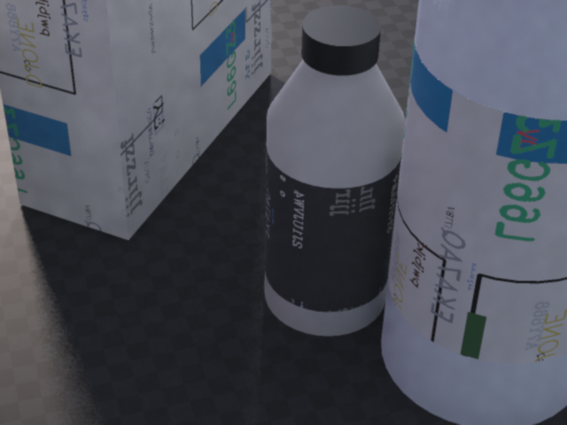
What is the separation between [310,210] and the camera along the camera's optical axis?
0.45 metres

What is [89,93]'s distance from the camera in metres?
0.49

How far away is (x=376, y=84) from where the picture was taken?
17.10 inches

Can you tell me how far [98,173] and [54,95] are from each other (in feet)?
0.14

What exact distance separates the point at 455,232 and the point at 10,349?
0.677 ft

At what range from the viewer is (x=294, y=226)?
461mm

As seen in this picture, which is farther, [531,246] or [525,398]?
[525,398]

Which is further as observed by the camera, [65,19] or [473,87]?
[65,19]

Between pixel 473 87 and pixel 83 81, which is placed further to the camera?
pixel 83 81

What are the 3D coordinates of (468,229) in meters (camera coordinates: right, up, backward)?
(0.065, -0.006, -0.397)

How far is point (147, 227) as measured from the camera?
550 mm

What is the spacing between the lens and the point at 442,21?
36.2cm

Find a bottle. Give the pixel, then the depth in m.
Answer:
(332, 178), 0.439 m

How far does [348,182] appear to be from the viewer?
44.1cm

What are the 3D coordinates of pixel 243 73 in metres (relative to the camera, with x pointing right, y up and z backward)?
(-0.022, 0.076, -0.616)

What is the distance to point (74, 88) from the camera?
0.49 metres

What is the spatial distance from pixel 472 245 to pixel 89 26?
18.7cm

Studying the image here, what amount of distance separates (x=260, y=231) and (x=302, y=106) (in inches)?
5.01
